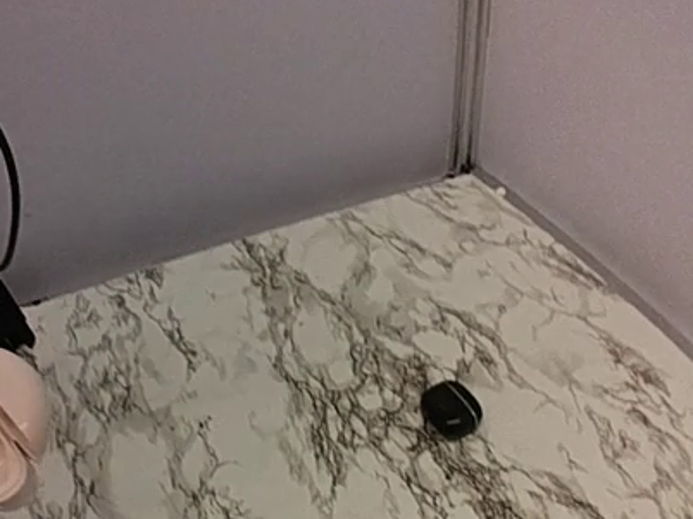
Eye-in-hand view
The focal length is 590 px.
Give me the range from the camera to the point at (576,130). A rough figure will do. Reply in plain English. Seen from the camera, the point at (576,130) lies at a depth of 70 centimeters.
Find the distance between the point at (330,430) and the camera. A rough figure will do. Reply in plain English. The distance between the lens and the point at (330,430) is 50 centimeters.
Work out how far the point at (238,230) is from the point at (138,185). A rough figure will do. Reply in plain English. From the point at (238,230) to the point at (138,185) it is 16 centimeters.
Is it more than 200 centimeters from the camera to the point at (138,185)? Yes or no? No
